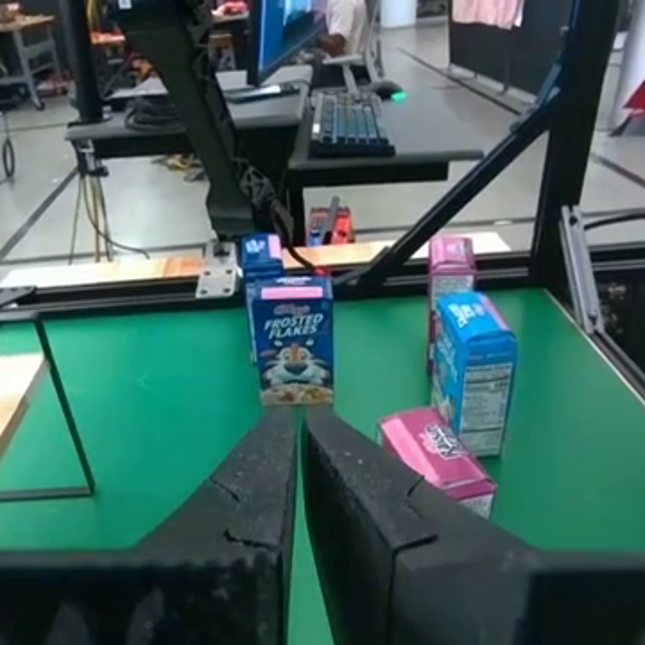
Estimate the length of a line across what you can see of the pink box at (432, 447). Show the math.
True span: about 7.3 cm
Opposite edges: (396, 415), (492, 501)
Span in pixels = sqrt((492 - 396)^2 + (501 - 415)^2) = 129 px
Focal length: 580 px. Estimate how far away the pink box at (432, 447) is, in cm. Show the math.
Distance = focal length * true span / span in pixels = 580 * 7.3 / 129 = 32.8 cm
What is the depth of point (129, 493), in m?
0.496
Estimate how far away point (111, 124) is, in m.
1.134
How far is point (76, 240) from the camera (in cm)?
317.5
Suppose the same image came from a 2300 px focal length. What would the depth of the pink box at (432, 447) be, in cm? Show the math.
Distance = focal length * true span / span in pixels = 2300 * 7.3 / 129 = 130.2 cm
